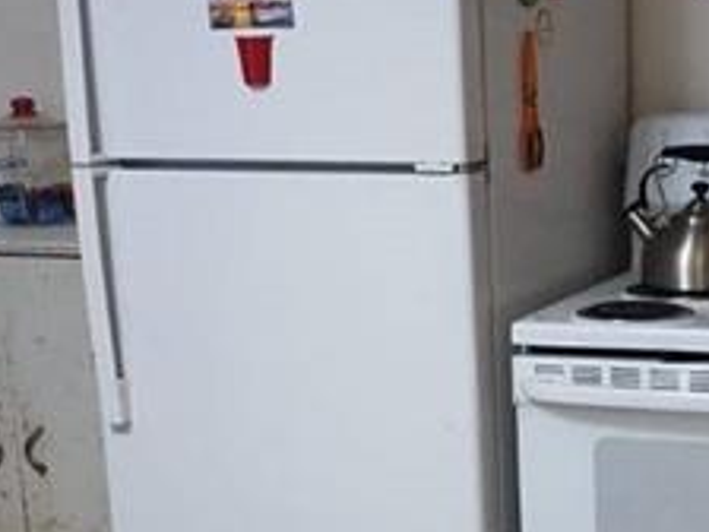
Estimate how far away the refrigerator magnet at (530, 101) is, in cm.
276.4
